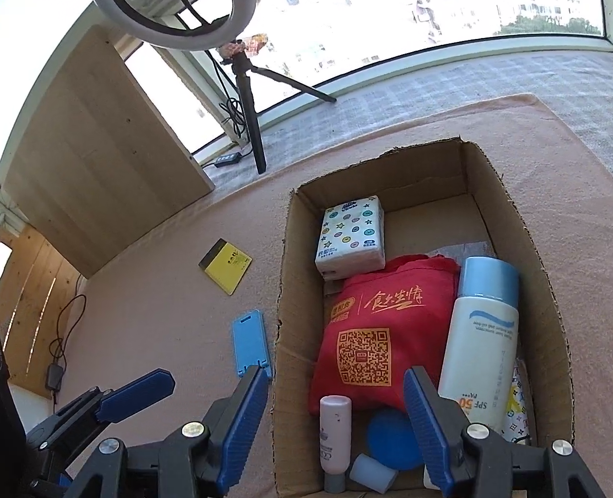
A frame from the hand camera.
Prompt: Estimate depth: point (170, 67). No need to be exact.
Response: Approx. 0.43m.

Prompt: Point (466, 305) and point (380, 134): which one is nearer to the camera?
Response: Point (466, 305).

Prompt: How far are point (380, 134) and point (373, 350) from each other? No need to be exact.
Response: Approx. 0.30m.

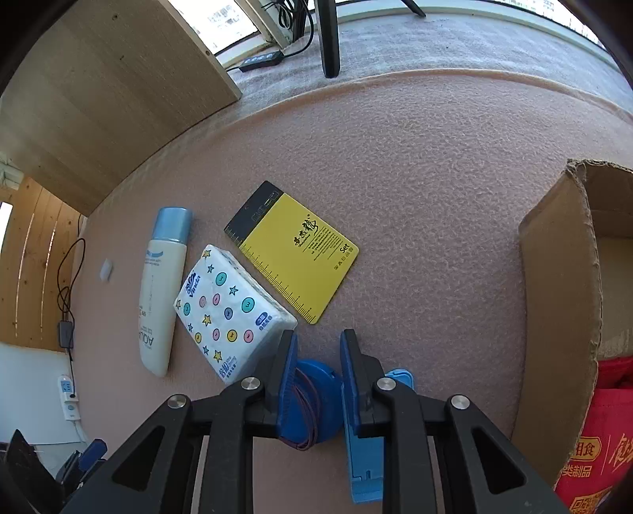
Prompt: Estimate depth: point (164, 132). No need to be exact.
Response: Approx. 0.24m.

Prompt: How far are point (337, 359) and point (264, 144) from each other? No need to be exact.
Response: Approx. 0.17m.

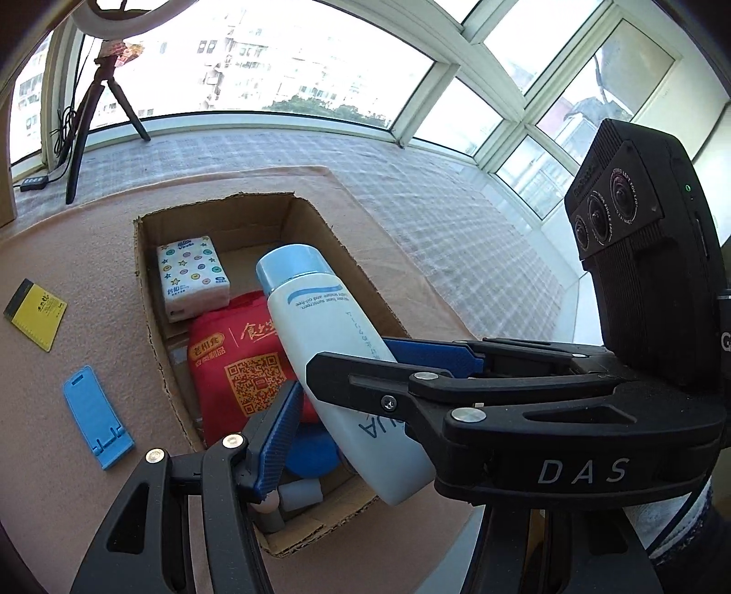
Prompt: Estimate depth: point (478, 262). No need to be exact.
Response: Approx. 0.52m.

Prompt: How far are point (486, 144) and point (411, 78) from each other? No need to be exact.
Response: Approx. 0.74m.

